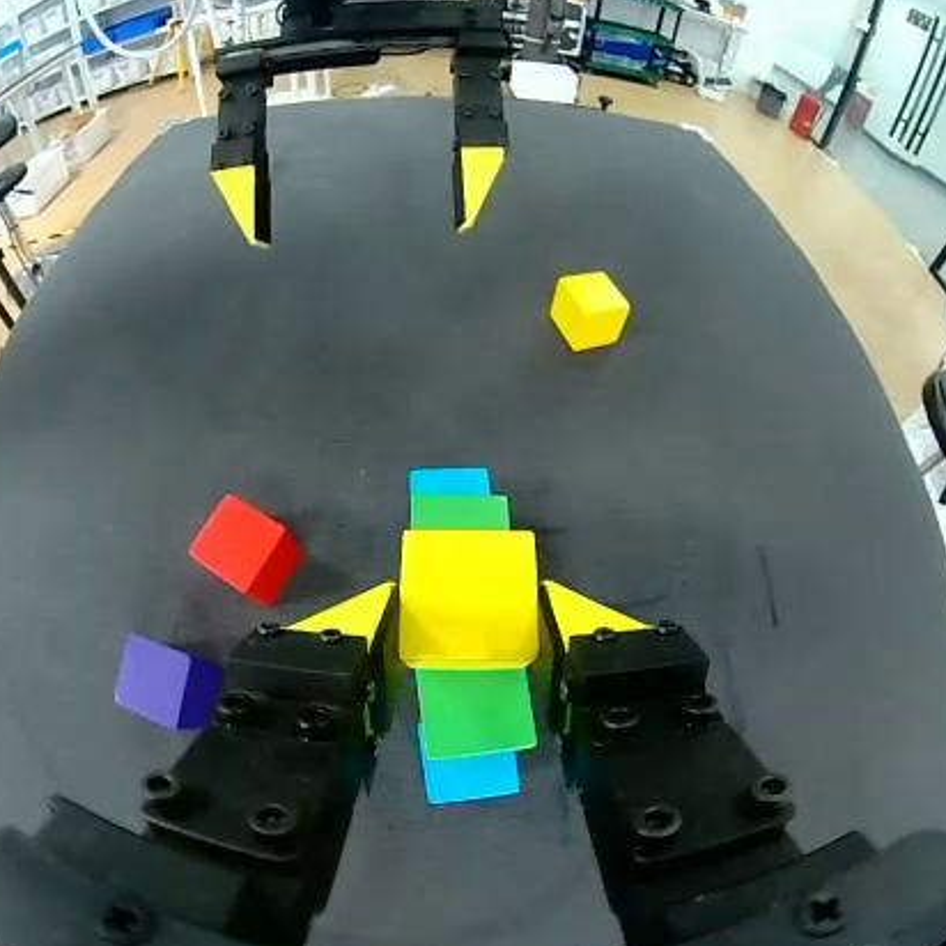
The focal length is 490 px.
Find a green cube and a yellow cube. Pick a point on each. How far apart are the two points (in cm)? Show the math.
Green cube: pixel (474, 710), depth: about 11.3 cm
Yellow cube: pixel (591, 308), depth: about 24.5 cm
Difference across the image: about 14.6 cm
Depth difference = 24.5 - 11.3 = 13.2 cm
Total distance = sqrt(difference across the image^2 + depth difference^2) = sqrt(14.6^2 + 13.2^2) = 19.7 cm
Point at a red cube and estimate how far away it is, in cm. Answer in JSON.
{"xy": [244, 545], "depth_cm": 15.9}
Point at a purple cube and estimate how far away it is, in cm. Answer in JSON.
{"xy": [173, 687], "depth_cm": 12.4}
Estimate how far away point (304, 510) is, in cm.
20.0
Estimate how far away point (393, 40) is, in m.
0.167
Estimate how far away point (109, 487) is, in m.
0.191
